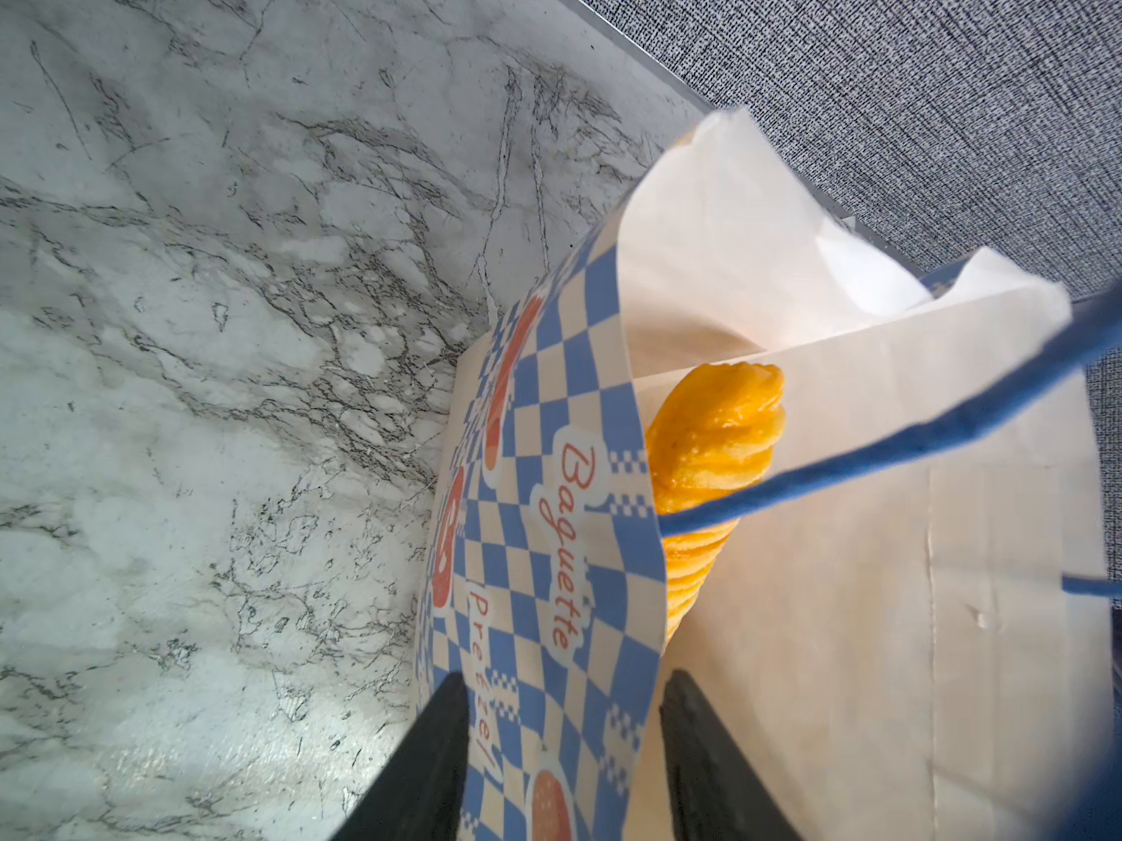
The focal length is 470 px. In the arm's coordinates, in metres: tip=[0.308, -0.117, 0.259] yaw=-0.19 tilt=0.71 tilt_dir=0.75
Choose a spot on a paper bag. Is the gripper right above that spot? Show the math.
Paper bag: at (887, 646)
Spot straight below the gripper: (555, 700)
Gap right in the image ~ 0.149 m
Gap up in the image ~ -0.019 m (as if seen from straight overhead; perspective puts the point's pixel above the landing spot)
Image right, in the arm's axes = (cos(yaw), sin(yaw)) = (cos(-0.19), sin(-0.19)) = (0.982, -0.189)
Image up, in the arm's axes = (-sin(yaw), cos(yaw)) = (0.189, 0.982)
Move = gap right * image right + gap up * image up = 0.149 * (0.982, -0.189) + (-0.019) * (0.189, 0.982) = (0.143, -0.047) m
New position = tip + move = (0.308, -0.117) + (0.143, -0.047) = (0.451, -0.164) m
Distance to move = sqrt(0.143**2 + (-0.047)**2) = 0.151 m
Lined up (within 0.02 m)? 0.151 >= 0.02, so no
